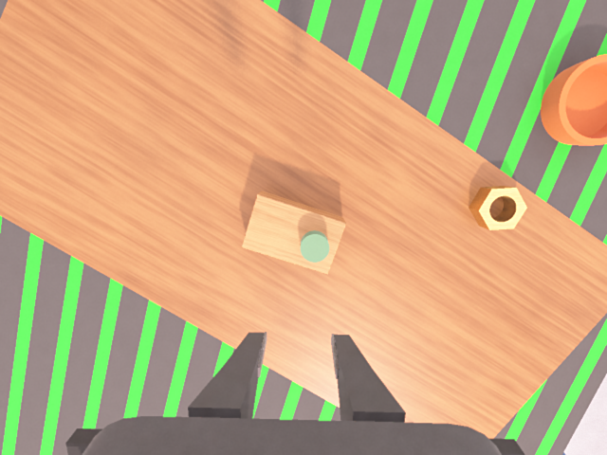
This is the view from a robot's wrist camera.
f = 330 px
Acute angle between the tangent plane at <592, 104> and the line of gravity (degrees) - 90°
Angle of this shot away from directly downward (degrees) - 12°
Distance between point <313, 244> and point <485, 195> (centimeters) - 14.0cm
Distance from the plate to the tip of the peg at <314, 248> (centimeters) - 1.2cm
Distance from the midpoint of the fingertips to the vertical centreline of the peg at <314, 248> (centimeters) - 2.3cm
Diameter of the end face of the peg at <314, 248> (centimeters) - 2.1cm
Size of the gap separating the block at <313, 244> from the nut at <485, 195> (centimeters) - 10.3cm
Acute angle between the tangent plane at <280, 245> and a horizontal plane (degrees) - 0°
